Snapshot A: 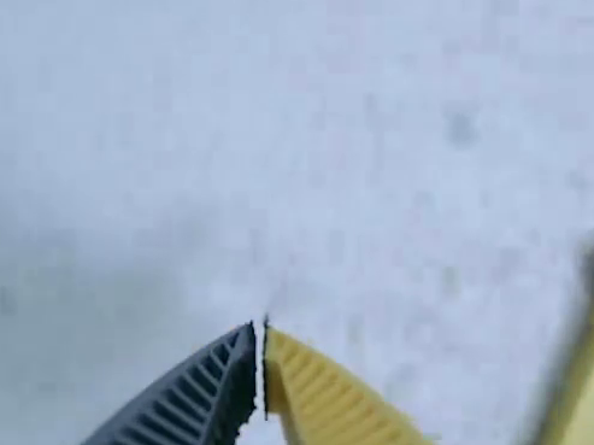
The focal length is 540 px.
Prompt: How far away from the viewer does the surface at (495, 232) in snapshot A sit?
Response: The camera is 17.1 cm from the surface at (495, 232) in snapshot A.

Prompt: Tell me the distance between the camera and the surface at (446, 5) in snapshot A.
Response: I'd estimate 17.7 cm.

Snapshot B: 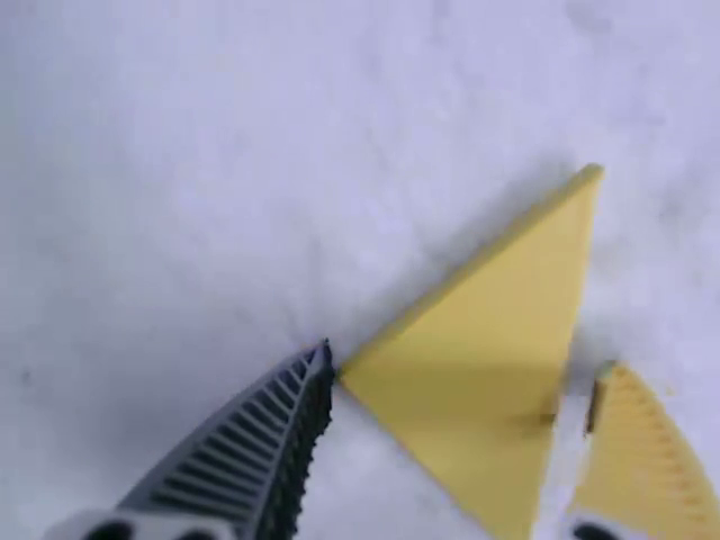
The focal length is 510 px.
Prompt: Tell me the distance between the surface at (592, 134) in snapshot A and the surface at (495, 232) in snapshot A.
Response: approx 4.4 cm

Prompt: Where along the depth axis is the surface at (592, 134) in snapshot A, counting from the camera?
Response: I'd say 17.5 cm.

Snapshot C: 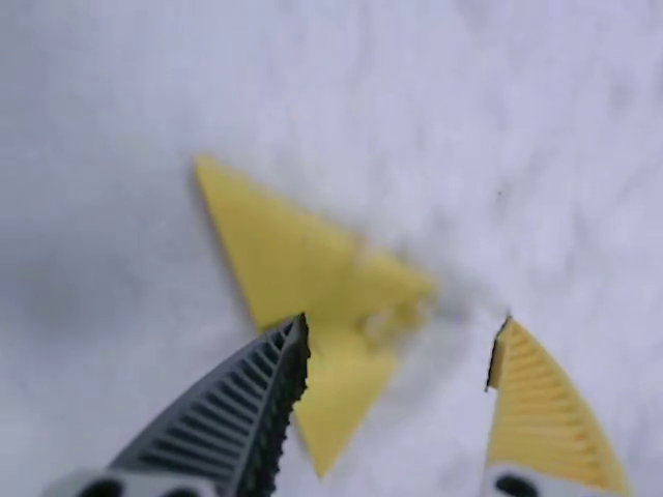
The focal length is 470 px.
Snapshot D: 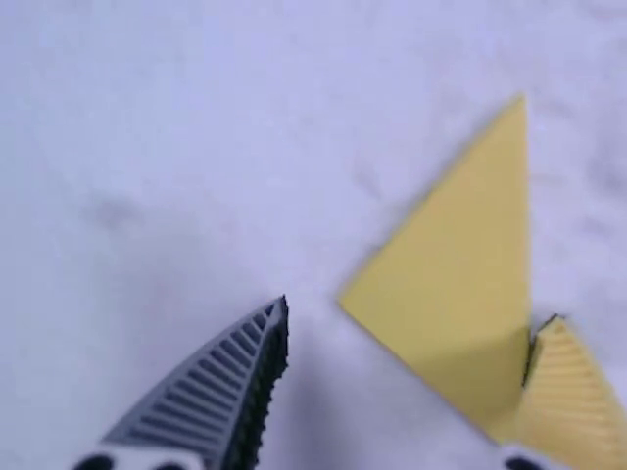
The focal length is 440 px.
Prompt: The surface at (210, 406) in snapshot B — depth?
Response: Estimated at 12.3 cm.

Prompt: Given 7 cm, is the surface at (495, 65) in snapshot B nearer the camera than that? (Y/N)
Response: N

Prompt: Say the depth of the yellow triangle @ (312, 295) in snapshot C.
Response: The yellow triangle @ (312, 295) in snapshot C sits about 12.3 cm away.

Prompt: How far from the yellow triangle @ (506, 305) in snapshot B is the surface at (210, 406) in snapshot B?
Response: Roughly 7.4 cm.

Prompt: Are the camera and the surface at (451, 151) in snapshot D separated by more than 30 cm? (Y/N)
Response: N

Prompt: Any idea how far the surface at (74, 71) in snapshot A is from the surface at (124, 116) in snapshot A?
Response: Straight line: 2.1 cm.

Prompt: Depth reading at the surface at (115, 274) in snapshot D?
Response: About 14.9 cm.

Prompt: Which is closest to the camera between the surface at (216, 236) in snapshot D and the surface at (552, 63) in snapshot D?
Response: The surface at (552, 63) in snapshot D is nearer.

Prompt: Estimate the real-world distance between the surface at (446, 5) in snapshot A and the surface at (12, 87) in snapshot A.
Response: About 13.7 cm.

